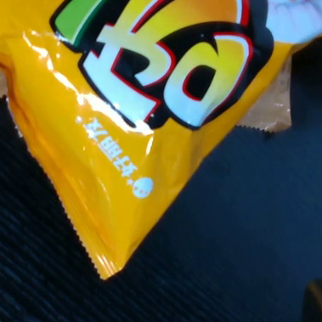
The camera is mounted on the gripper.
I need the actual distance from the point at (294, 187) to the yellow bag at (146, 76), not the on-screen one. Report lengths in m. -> around 0.136 meters
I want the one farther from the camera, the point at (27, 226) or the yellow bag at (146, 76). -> the point at (27, 226)
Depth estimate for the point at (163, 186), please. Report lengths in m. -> around 0.236 meters
